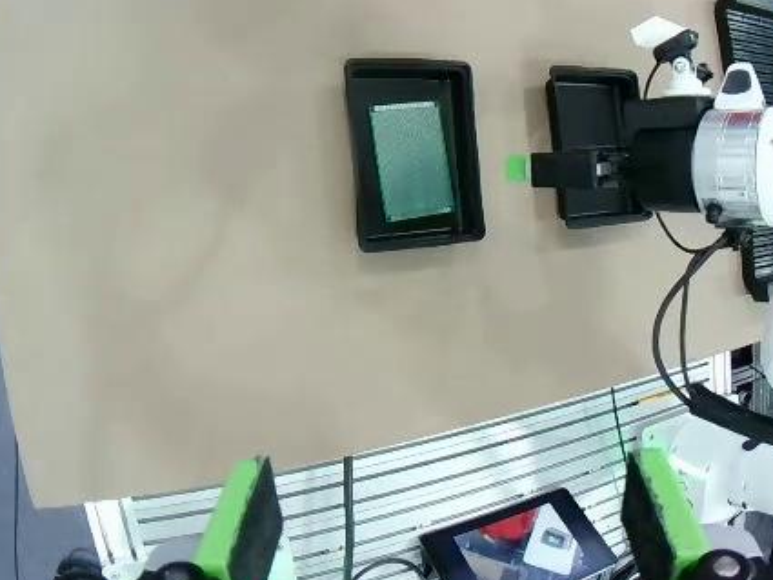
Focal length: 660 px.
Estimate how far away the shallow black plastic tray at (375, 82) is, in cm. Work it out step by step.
Physical size ≈ 12.7 cm
Opposite edges: (354, 156), (475, 146)
Apparent size = √((475 − 354)² + (156 − 146)²) = 121 px
Distance = focal length × physical size ÷ apparent size = 660 × 12.7 ÷ 121 = 69.3 cm
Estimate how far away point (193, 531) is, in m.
0.705
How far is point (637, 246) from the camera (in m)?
0.823
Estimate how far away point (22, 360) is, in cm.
49.8
